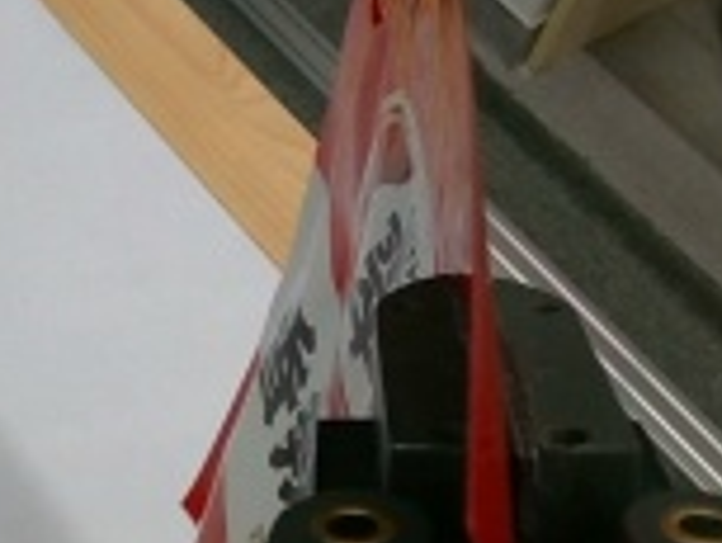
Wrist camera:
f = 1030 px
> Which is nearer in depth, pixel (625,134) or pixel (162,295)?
pixel (162,295)
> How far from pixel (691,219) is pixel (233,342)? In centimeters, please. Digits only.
121.7
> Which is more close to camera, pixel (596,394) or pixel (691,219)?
pixel (596,394)
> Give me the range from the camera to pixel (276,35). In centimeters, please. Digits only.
151.1
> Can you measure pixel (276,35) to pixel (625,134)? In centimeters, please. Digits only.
55.9
